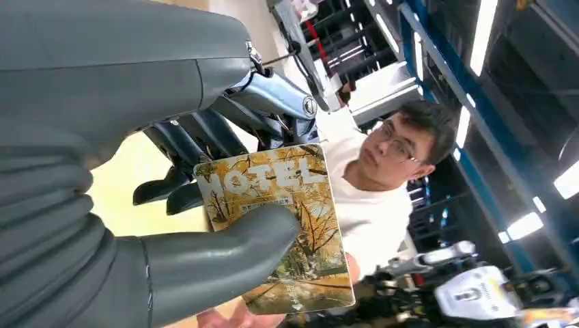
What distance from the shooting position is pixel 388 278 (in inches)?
73.62

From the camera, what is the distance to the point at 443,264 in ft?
5.485
